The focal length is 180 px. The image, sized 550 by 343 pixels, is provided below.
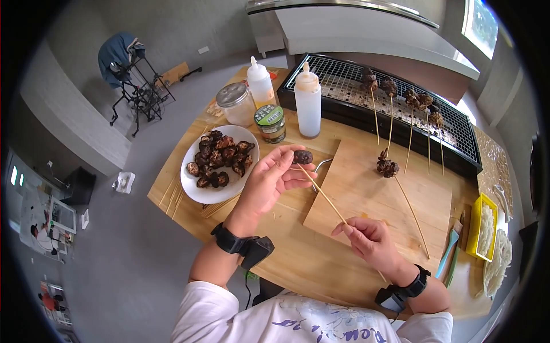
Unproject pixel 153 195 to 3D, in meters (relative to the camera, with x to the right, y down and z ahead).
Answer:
(-0.347, 0.057, 0.412)

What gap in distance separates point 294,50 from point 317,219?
528 millimetres

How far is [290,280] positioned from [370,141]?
341 mm

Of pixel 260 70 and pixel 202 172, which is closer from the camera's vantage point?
pixel 260 70

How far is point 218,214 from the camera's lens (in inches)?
13.93

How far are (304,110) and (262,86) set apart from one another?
0.10 meters

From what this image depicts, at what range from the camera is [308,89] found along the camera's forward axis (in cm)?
27.4

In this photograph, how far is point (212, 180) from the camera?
38.3 cm

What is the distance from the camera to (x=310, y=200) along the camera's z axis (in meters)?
0.34

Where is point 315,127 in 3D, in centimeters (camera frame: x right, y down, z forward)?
(8.7, -10.5, 36.6)

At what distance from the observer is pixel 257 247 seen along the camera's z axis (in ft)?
0.84

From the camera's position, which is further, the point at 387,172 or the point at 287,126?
the point at 287,126

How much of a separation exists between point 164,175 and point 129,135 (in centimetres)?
219.2

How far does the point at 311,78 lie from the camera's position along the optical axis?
263 millimetres

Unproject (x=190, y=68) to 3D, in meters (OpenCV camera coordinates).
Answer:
(-1.288, -1.636, 2.090)

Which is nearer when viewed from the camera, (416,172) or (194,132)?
(416,172)

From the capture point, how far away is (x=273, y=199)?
28.0 centimetres

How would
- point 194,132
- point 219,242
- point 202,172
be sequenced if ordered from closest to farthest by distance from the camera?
point 219,242
point 202,172
point 194,132

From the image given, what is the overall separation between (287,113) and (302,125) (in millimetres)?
89

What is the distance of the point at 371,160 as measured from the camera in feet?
1.09

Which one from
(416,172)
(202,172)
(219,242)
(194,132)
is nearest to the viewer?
(219,242)

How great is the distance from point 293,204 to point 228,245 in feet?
0.48

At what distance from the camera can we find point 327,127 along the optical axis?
0.41 m
